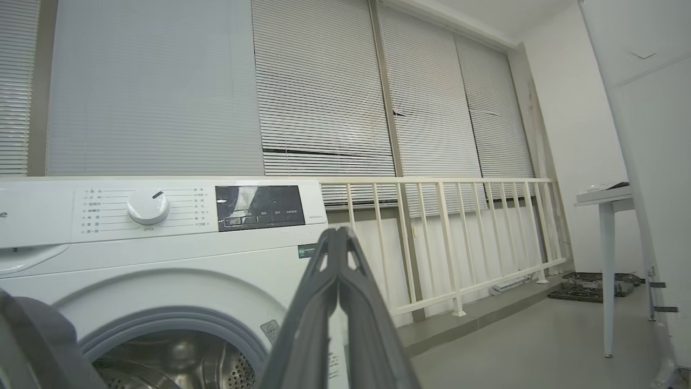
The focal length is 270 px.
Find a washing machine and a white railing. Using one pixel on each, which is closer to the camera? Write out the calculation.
Washing machine: at (164, 258), depth ≈ 39.2 cm
White railing: at (524, 250), depth ≈ 202.1 cm
Depths: 39.2 < 202.1
Answer: washing machine
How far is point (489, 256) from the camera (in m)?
1.862
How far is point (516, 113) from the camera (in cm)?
244.3
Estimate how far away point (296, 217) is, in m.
0.506
